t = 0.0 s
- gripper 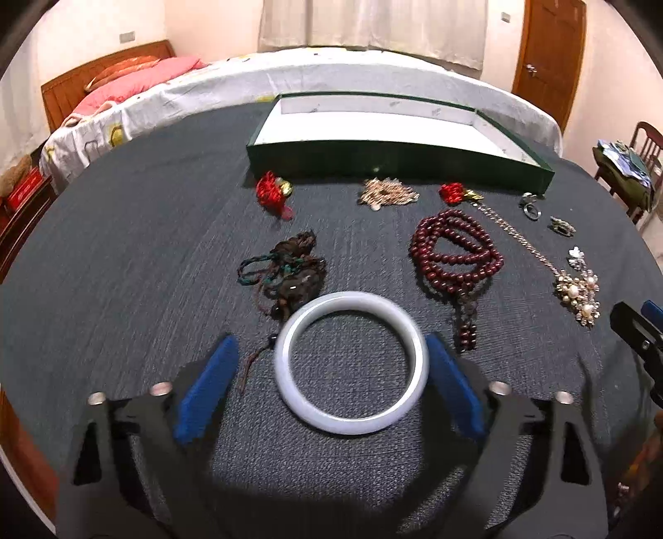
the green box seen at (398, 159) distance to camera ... 0.20m.
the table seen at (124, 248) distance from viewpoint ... 0.16m.
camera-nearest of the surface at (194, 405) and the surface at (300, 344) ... The surface at (194, 405).
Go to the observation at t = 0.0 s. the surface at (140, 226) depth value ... 0.17m.
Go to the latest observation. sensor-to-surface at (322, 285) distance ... 0.14m.
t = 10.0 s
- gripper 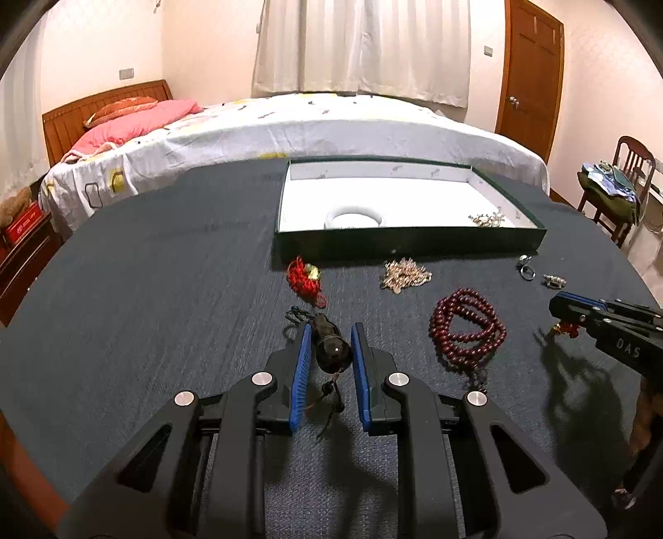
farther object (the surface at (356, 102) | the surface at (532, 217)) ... The surface at (356, 102).
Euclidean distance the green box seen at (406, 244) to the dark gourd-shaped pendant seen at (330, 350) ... 0.16m.
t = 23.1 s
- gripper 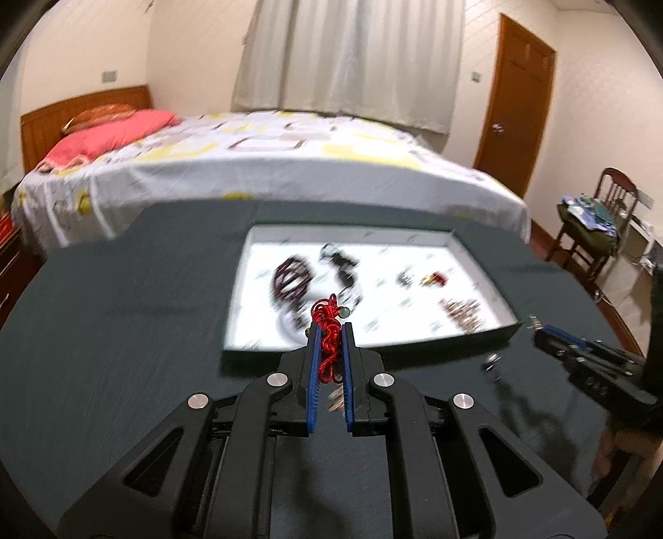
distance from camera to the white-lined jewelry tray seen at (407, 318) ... 0.28m.
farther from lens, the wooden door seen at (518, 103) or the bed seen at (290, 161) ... The wooden door.
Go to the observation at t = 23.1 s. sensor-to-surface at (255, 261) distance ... 0.33m.
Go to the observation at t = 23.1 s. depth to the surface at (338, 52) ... 1.30m.
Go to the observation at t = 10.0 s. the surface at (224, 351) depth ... 0.16m.
